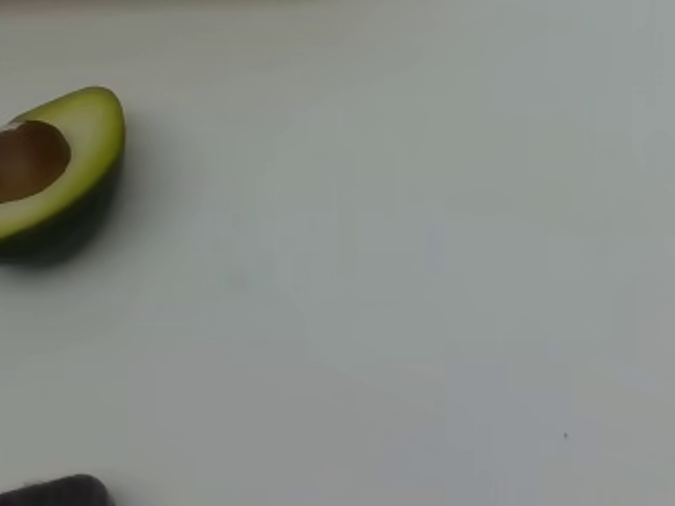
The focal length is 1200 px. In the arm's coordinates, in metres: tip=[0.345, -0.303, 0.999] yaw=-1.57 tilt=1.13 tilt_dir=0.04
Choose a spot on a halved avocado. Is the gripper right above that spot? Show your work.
Halved avocado: at (32, 172)
Where the gripper would land: below the picture
Error right in the picture ≈ -0.115 m
Error up in the picture ≈ 0.212 m
Picture right, in the arm's axes = (cos(yaw), sin(yaw)) = (cos(-1.57), sin(-1.57)) = (0.001, -1.000)
Picture up, in the arm's axes = (-sin(yaw), cos(yaw)) = (1.000, 0.001)
Move = error right × picture right + error up × picture up = -0.115 × (0.001, -1.000) + 0.212 × (1.000, 0.001) = (0.212, 0.115) m
New position = tip + move = (0.345, -0.303) + (0.212, 0.115) = (0.557, -0.188) m
Distance to move = √(0.212² + 0.115²) = 0.241 m
Lined up (within 0.02 m)? 0.241 ≥ 0.02, so no
